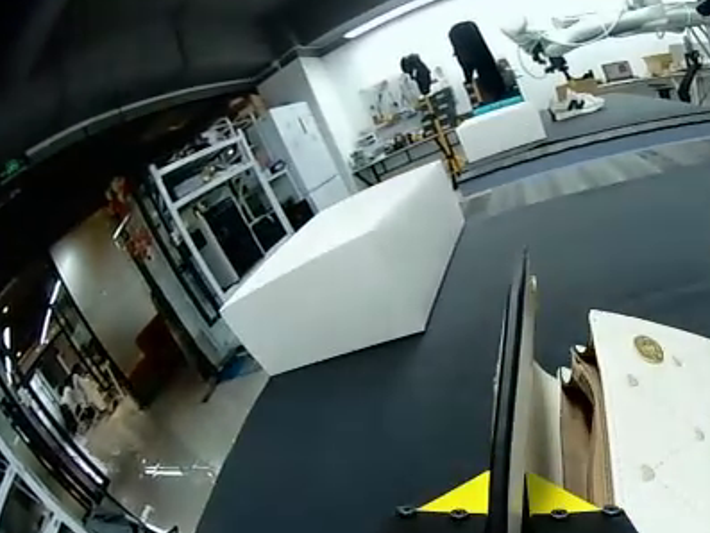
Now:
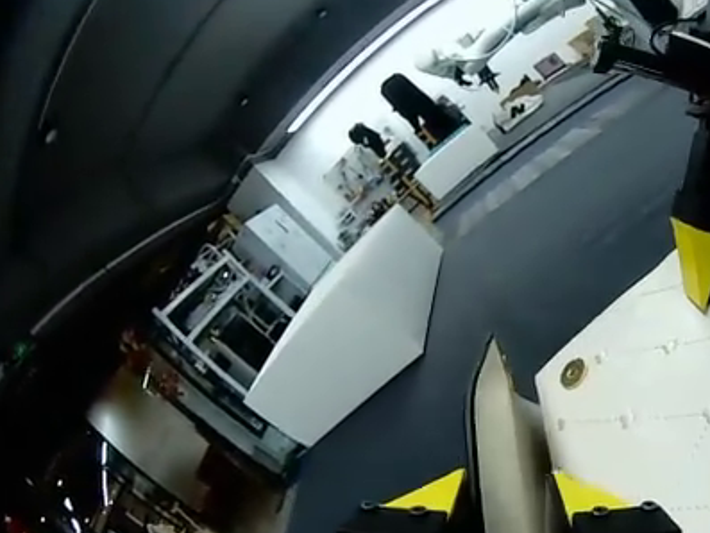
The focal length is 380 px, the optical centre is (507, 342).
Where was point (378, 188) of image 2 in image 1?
[407, 121]
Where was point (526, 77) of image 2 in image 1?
[590, 73]
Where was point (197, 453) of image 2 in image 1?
[143, 318]
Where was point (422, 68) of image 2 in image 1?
[506, 31]
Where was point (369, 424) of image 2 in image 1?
[346, 379]
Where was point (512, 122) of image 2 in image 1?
[566, 114]
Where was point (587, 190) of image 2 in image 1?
[635, 231]
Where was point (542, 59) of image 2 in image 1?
[613, 63]
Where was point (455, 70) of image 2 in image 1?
[535, 45]
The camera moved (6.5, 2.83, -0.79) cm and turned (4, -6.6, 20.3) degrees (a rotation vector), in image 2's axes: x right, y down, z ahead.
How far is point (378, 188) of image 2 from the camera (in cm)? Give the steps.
In image 1: (407, 121)
Lens distortion: too large to triangulate
Depth by eye ≈ 498.6 cm
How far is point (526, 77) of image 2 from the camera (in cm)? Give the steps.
In image 1: (590, 73)
Lens distortion: too large to triangulate
Depth by eye ≈ 384.3 cm
